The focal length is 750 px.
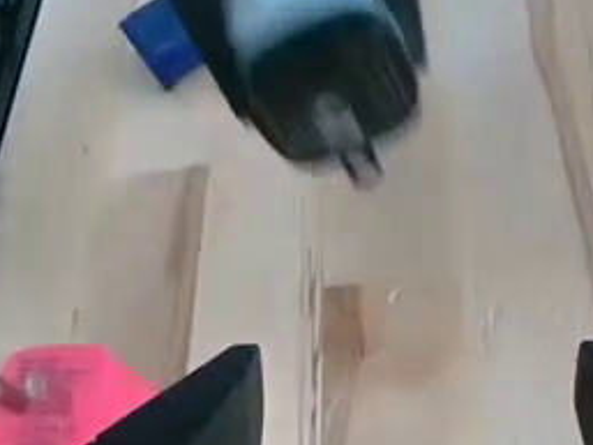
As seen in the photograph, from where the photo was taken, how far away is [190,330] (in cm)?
24.8

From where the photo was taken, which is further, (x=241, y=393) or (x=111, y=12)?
(x=111, y=12)

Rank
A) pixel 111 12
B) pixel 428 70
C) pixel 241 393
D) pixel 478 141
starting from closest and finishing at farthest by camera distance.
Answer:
pixel 241 393
pixel 478 141
pixel 428 70
pixel 111 12

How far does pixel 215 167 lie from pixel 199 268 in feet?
0.139

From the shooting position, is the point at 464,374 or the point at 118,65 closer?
the point at 464,374

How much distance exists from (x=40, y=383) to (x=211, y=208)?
0.295 feet

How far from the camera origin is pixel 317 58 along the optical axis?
12.8 cm

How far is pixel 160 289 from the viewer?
10.23 inches

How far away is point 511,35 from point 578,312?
113 mm

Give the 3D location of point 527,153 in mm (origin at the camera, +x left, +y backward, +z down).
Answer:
(-77, -243, -23)

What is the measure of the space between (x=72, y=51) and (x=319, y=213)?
0.501ft

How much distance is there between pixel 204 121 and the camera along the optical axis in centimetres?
29.5

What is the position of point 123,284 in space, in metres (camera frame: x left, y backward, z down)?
(0.059, -0.265, 0.022)

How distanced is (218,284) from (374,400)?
0.069 meters

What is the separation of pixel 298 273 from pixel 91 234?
8.4 cm

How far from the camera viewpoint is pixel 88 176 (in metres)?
0.297

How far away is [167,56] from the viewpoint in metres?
0.299

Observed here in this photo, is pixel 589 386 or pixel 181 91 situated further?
pixel 181 91

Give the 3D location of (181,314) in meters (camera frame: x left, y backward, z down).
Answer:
(0.037, -0.252, 0.031)

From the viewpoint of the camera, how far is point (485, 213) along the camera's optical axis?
0.237 metres

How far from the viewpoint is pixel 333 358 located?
22.7 cm

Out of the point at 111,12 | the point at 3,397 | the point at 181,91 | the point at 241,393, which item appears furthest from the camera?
the point at 111,12

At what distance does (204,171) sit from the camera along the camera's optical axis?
281 millimetres
